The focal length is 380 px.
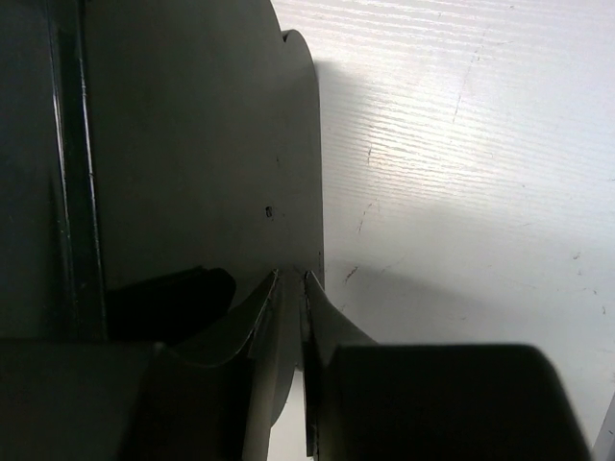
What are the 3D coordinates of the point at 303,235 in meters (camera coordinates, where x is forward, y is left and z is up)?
(0.216, 0.003, 0.000)

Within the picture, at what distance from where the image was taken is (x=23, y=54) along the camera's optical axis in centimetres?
7.2

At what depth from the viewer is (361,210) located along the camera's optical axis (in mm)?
245

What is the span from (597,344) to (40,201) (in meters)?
0.269

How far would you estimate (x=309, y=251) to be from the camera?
22.7cm

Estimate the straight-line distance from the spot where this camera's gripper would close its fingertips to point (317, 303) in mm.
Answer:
45

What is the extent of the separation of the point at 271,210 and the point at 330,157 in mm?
90

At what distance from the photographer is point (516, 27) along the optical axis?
0.208 meters

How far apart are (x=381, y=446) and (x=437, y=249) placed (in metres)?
0.218

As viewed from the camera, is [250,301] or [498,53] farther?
[498,53]

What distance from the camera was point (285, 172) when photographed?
190mm

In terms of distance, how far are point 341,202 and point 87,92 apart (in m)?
0.185

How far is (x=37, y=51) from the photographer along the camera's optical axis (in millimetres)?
73

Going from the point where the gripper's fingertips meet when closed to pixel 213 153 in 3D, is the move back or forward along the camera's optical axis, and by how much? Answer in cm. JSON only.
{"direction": "back", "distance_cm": 2.5}

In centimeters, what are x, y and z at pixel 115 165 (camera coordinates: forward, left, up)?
(8.3, 4.2, 1.6)

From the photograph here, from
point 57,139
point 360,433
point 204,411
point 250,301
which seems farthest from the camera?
point 250,301

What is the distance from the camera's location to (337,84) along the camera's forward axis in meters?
0.240

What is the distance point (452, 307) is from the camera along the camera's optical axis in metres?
0.235

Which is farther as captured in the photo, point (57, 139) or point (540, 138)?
point (540, 138)

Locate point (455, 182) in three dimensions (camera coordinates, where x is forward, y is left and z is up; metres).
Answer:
(0.226, -0.089, 0.032)

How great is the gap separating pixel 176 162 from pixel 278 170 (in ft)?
0.263

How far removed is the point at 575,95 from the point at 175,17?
209 mm

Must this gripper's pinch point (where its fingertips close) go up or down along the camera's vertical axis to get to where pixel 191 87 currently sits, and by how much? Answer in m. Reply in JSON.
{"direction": "up", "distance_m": 0.061}

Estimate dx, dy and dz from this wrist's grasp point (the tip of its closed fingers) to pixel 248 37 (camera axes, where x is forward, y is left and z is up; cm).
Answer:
(0.1, 1.8, 9.7)

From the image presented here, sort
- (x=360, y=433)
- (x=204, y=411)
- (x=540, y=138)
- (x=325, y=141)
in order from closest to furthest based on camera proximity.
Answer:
(x=360, y=433)
(x=204, y=411)
(x=540, y=138)
(x=325, y=141)

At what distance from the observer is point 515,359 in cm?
3.3

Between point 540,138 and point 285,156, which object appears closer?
point 285,156
